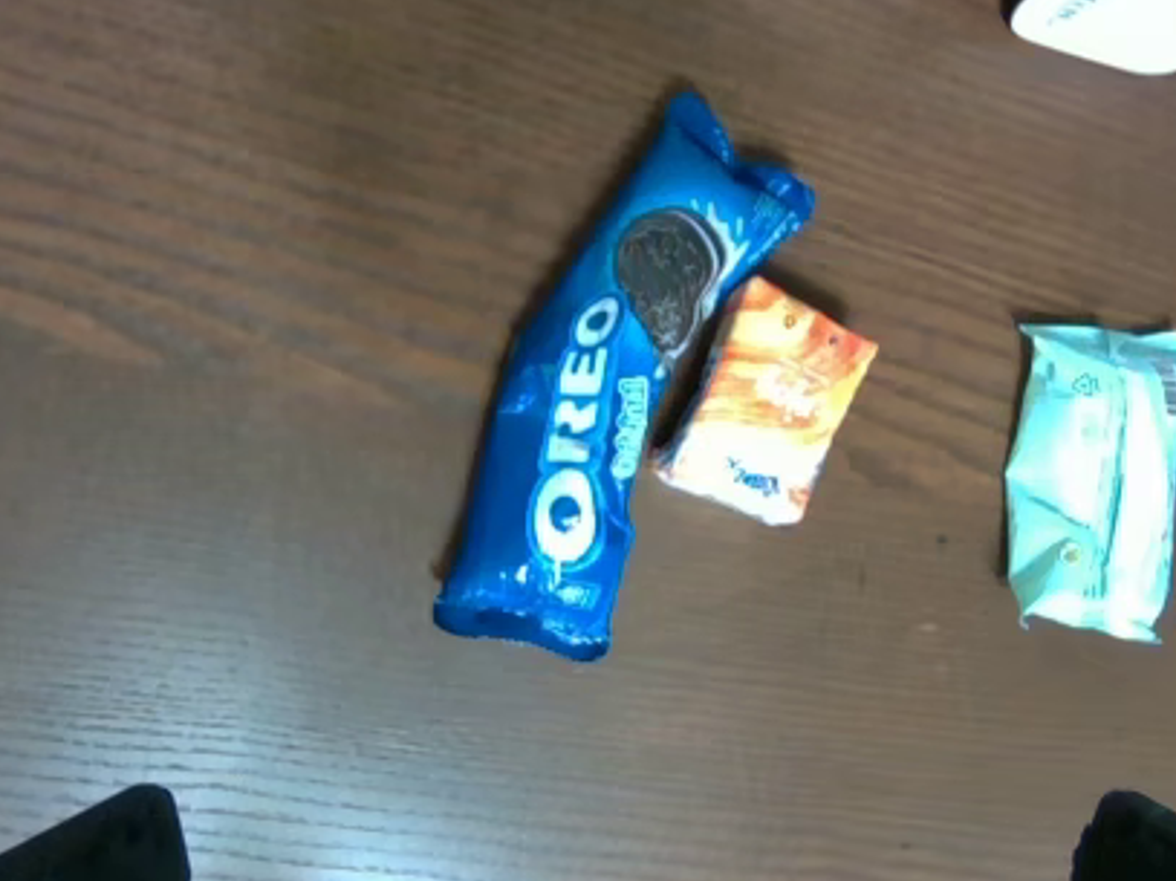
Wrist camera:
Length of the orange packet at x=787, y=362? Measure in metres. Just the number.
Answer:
0.07
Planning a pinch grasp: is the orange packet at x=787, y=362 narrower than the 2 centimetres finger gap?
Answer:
nope
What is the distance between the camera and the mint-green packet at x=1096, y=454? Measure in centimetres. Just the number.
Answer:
36
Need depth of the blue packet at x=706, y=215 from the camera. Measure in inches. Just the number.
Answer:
12
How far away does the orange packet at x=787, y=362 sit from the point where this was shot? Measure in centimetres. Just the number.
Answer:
31
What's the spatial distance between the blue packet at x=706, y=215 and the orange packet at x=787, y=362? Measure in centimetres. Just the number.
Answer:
5
